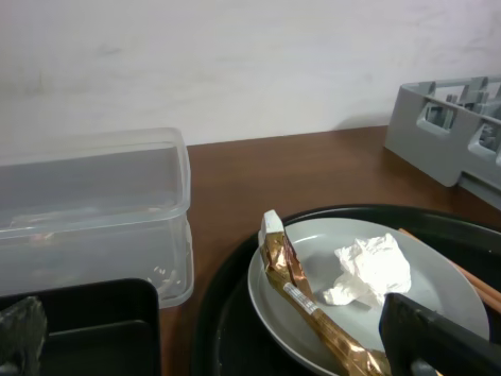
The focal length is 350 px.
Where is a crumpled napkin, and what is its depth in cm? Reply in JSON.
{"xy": [366, 269], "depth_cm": 29.2}
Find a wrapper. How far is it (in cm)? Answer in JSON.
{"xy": [294, 286], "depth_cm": 28.8}
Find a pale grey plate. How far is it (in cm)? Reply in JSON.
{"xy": [443, 287], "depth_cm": 30.6}
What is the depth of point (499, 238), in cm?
35.0
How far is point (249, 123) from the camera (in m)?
0.644
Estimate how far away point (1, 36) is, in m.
0.508
